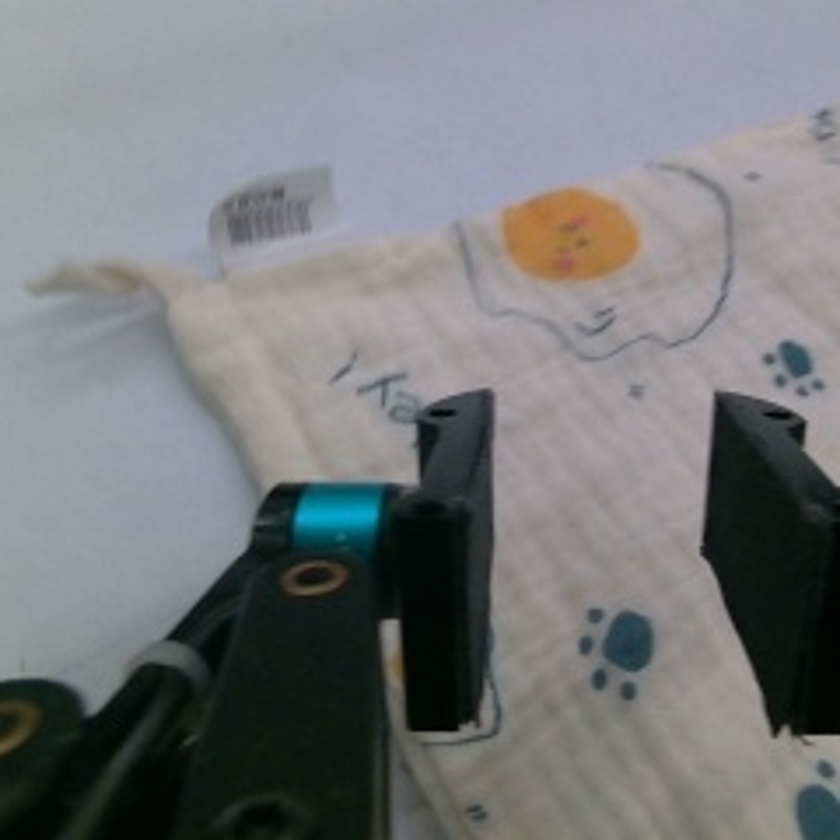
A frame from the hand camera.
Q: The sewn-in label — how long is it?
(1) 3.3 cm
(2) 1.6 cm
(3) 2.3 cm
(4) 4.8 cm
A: 1
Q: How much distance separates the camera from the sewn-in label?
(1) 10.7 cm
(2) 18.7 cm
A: 2
